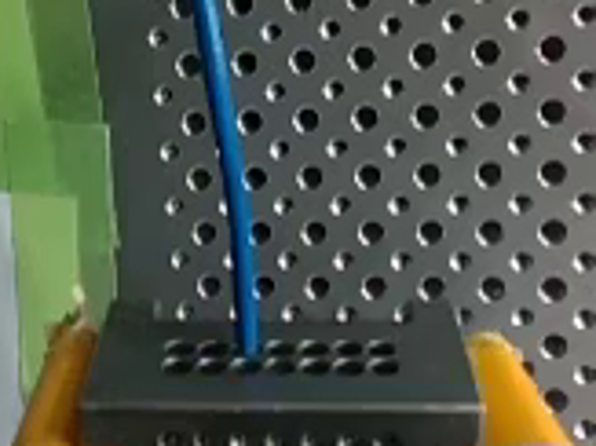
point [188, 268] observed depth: 15.6 inches
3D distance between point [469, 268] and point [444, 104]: 2.3 inches
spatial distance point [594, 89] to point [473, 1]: 1.9 inches
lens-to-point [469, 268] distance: 14.8 inches
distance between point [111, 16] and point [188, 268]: 3.7 inches
